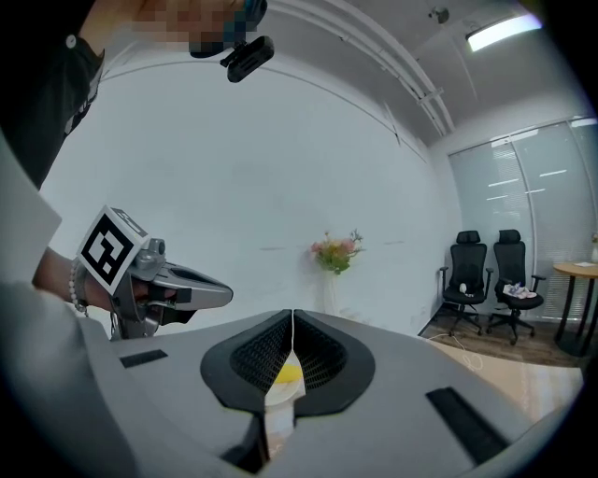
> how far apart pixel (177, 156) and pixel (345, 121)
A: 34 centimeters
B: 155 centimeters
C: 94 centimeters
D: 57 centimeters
C
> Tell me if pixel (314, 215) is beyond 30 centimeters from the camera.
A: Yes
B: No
A
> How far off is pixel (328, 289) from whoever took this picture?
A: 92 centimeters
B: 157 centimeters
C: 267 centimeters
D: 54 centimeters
D
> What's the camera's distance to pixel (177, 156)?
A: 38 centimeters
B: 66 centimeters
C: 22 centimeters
A
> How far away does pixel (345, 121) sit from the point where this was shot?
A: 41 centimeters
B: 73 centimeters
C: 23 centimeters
B
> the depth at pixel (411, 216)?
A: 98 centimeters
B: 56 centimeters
A
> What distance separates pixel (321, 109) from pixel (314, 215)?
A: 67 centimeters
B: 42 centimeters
A
